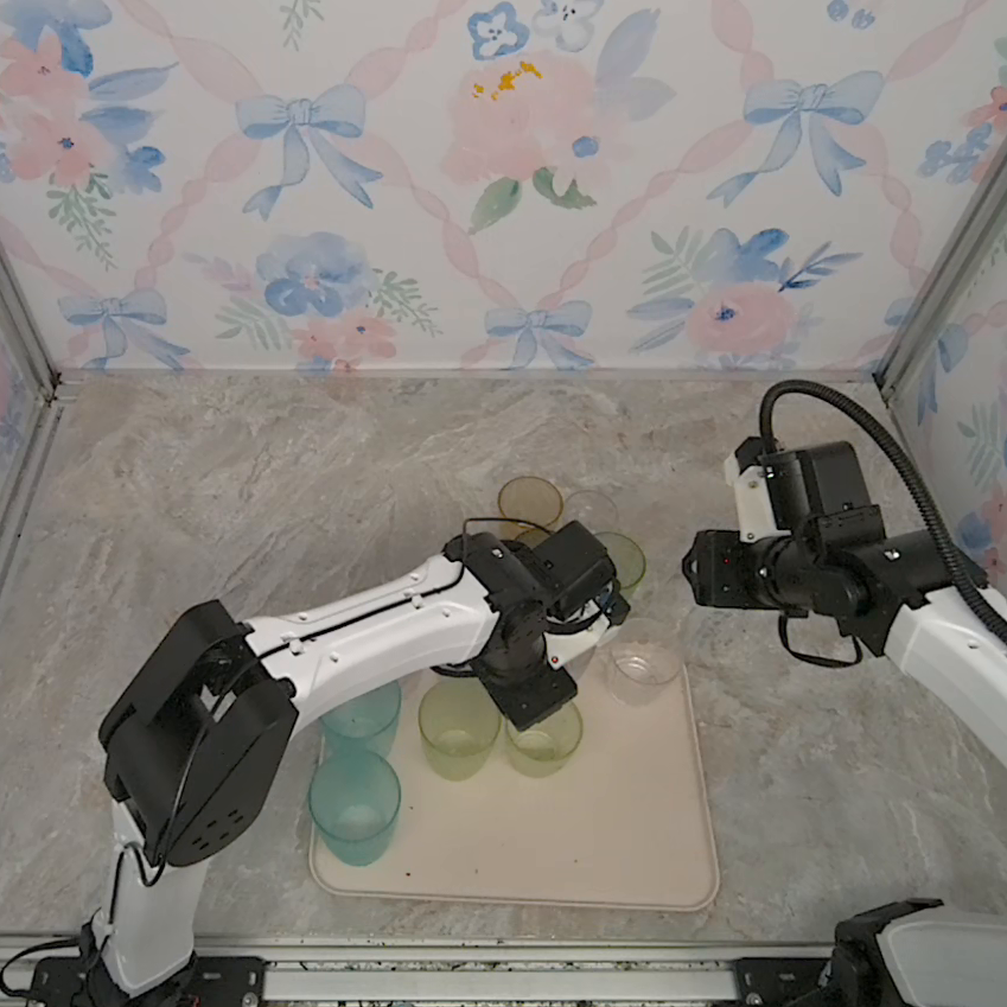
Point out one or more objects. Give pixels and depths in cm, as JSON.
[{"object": "small clear glass", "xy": [643, 655], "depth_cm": 94.7}]
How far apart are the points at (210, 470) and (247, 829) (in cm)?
67.3
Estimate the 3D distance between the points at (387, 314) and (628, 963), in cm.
81.2
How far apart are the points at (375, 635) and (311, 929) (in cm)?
41.0
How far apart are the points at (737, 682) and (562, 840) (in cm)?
26.5
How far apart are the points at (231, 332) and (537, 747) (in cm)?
69.3
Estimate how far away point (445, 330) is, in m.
1.239
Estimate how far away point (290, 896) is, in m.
0.814
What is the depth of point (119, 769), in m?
0.520
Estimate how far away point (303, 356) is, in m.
1.265
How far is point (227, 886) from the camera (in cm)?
82.1
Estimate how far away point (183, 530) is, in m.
1.081
